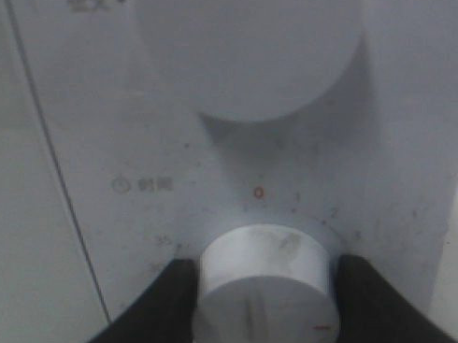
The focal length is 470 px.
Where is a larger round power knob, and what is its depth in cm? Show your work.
Pixel: (250, 33)
Edge pixels: (146, 42), (356, 42)
Apparent span = 356 − 146 = 210 px
Actual span ≈ 3.5 cm
Depth = focal length × actual span / apparent span = 470 × 3.5 / 210 = 7.8 cm
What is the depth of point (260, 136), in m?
0.10
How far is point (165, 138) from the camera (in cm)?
10.5
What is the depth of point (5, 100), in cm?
10.1
